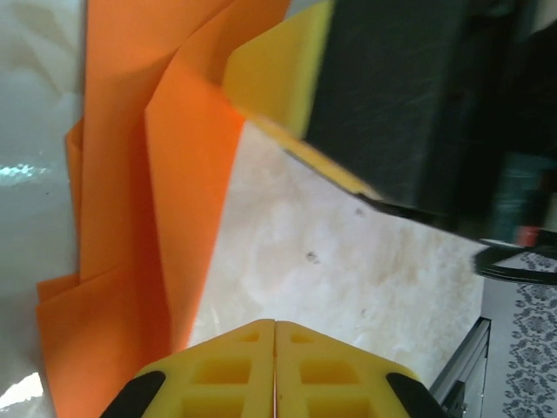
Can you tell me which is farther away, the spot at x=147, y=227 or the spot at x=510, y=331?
The spot at x=510, y=331
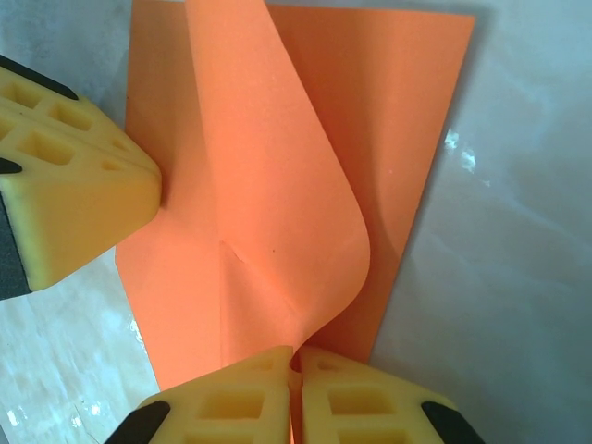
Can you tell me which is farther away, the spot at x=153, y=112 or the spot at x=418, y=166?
The spot at x=153, y=112
